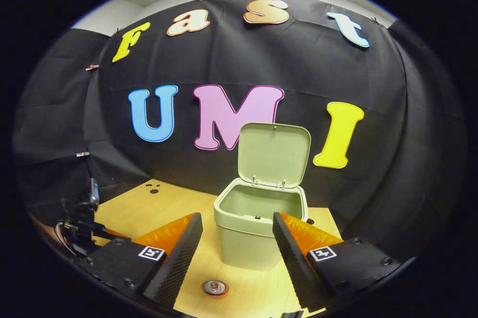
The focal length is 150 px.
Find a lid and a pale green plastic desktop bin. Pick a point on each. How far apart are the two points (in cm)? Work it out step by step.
Lid: pixel (273, 142), depth ~ 38.5 cm
Pale green plastic desktop bin: pixel (264, 192), depth ~ 42.5 cm
Difference across the image ~ 16.1 cm
Depth difference = 42.5 - 38.5 = 4.0 cm
Straight-line distance = sqrt(difference across the image**2 + depth difference**2) = sqrt(16.1**2 + 4.0**2) = 16.6 cm
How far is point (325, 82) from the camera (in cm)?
43.1
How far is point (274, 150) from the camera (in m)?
0.391
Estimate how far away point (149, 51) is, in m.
0.486
